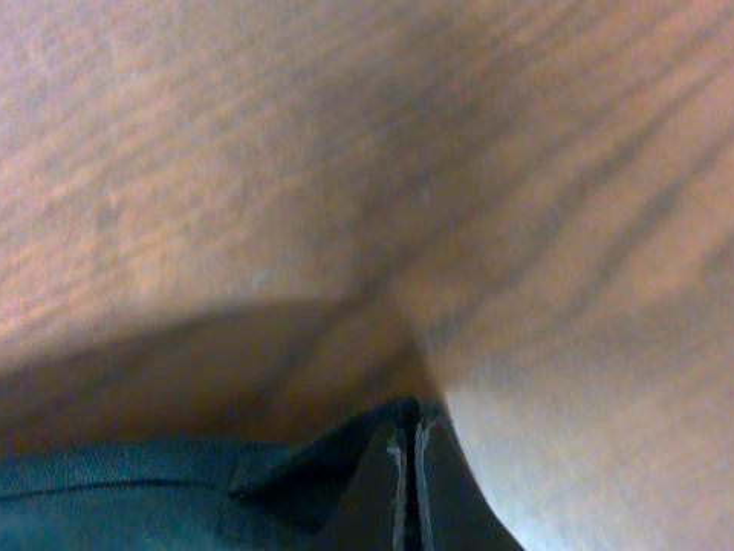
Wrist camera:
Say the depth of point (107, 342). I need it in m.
Approx. 0.171 meters.

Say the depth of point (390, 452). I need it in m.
Approx. 0.077 meters.

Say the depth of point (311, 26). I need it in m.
Approx. 0.169 meters.

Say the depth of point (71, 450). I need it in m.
Approx. 0.169 meters.

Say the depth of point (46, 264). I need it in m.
Approx. 0.176 meters.

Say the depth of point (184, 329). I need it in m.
Approx. 0.167 meters.

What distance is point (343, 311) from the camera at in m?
Approx. 0.160 meters.

